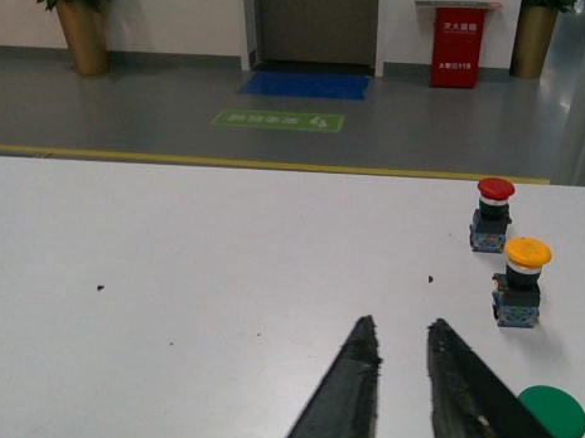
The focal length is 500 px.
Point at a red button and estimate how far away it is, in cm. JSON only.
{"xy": [497, 189], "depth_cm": 50.2}
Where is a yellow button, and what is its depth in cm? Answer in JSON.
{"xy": [526, 252], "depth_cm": 40.1}
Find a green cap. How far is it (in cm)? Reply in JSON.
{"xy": [554, 408], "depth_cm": 27.1}
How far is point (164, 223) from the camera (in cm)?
57.5
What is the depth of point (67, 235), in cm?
55.2
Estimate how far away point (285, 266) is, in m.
0.509
